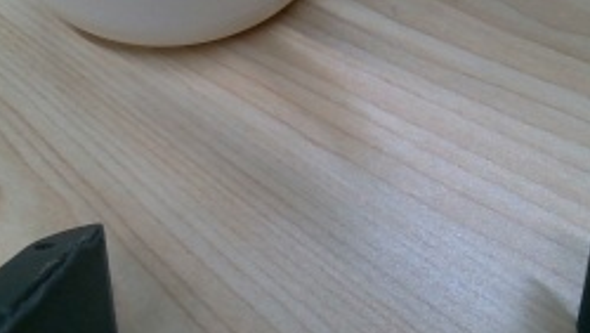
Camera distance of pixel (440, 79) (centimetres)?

13cm

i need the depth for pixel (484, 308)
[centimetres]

10cm

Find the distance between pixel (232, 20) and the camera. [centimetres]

12cm

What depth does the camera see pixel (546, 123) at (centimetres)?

12cm

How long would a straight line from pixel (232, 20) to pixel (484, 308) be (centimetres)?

9cm

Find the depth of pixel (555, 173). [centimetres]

11cm

